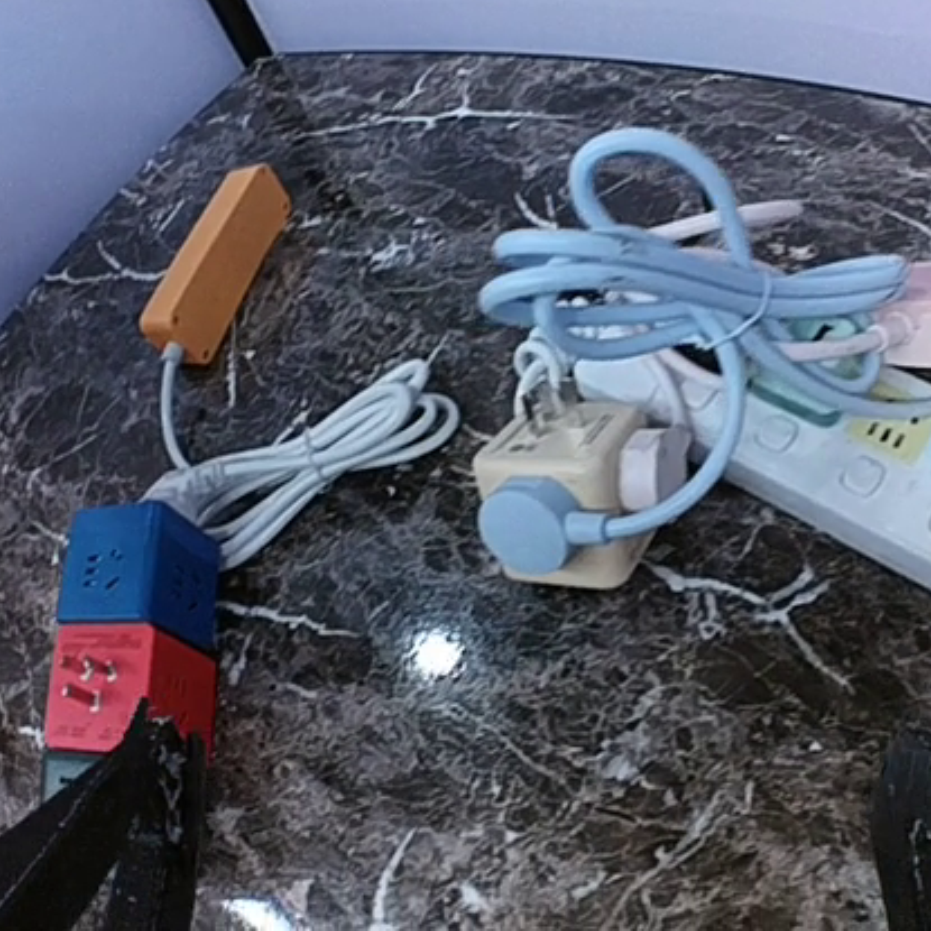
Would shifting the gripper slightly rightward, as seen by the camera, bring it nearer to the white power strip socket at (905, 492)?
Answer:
Yes.
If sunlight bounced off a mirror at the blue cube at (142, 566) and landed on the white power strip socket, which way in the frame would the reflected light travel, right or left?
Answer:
Right.
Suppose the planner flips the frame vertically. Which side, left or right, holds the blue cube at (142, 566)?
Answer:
Left.
